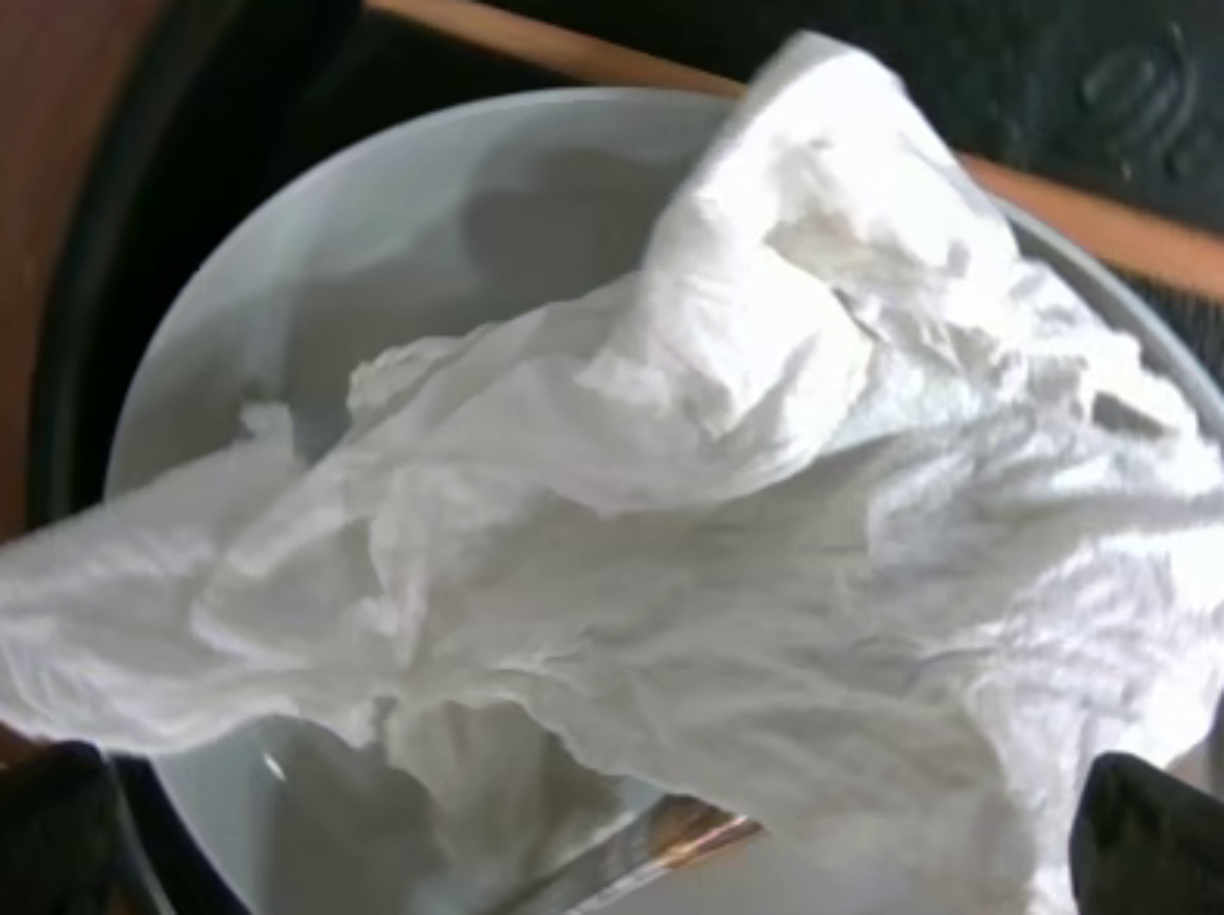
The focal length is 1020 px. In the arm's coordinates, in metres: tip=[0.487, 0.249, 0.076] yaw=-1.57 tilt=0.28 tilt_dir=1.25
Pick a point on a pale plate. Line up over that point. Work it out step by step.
Pale plate: pixel (478, 216)
Spot straight below the gripper: (668, 606)
Error right in the image ≈ -0.033 m
Error up in the image ≈ 0.045 m
Image right, in the arm's axes = (cos(yaw), sin(yaw)) = (cos(-1.57), sin(-1.57)) = (0.001, -1.000)
Image up, in the arm's axes = (-sin(yaw), cos(yaw)) = (1.000, 0.001)
Move = error right × image right + error up × image up = -0.033 × (0.001, -1.000) + 0.045 × (1.000, 0.001) = (0.045, 0.033) m
Goal = tip + move = (0.487, 0.249) + (0.045, 0.033) = (0.532, 0.282) m
Distance to move = √(0.045² + 0.033²) = 0.056 m
Lined up to begin with (within 0.02 m)? 0.056 ≥ 0.02, so no
